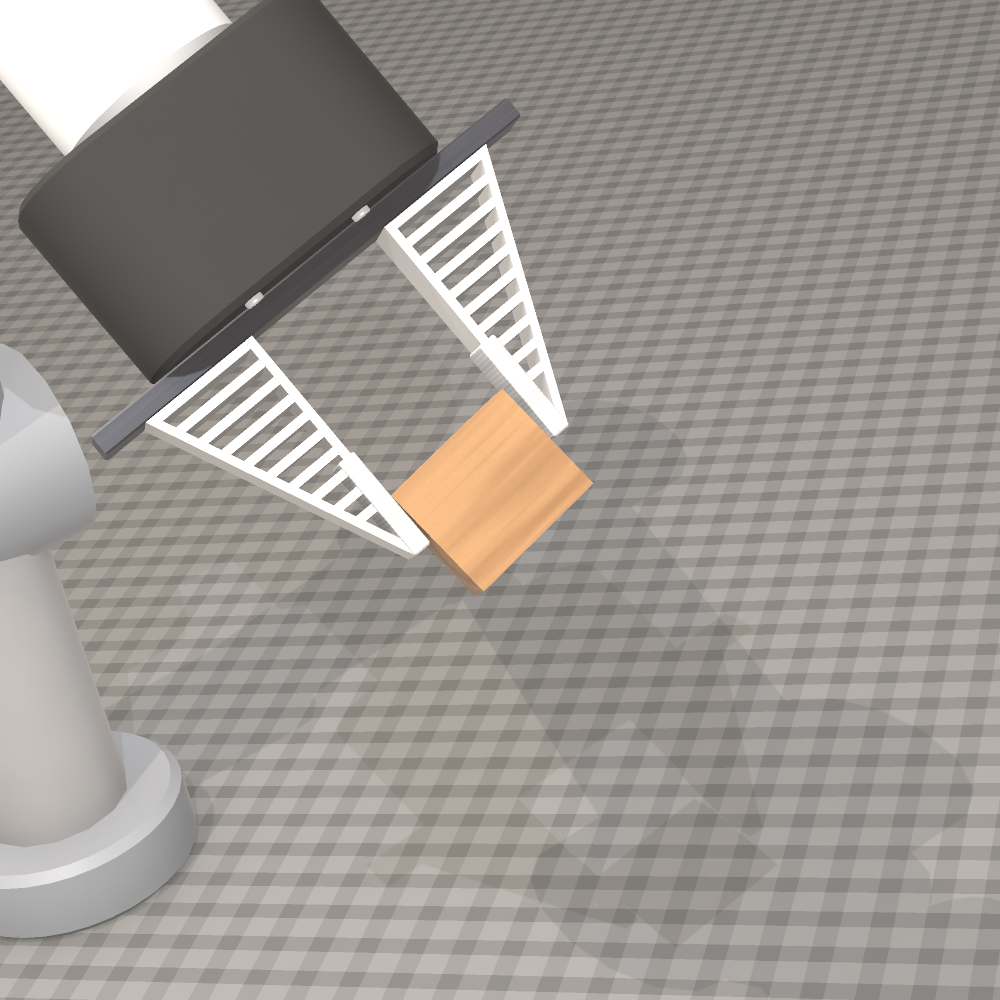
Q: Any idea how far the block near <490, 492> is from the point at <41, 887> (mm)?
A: 512mm
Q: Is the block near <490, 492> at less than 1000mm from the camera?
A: Yes
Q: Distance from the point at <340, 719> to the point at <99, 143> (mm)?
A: 624mm
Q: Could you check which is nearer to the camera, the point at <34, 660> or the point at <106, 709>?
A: The point at <34, 660>
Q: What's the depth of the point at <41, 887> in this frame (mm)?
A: 1054mm
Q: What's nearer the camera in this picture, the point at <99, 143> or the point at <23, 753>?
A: The point at <99, 143>
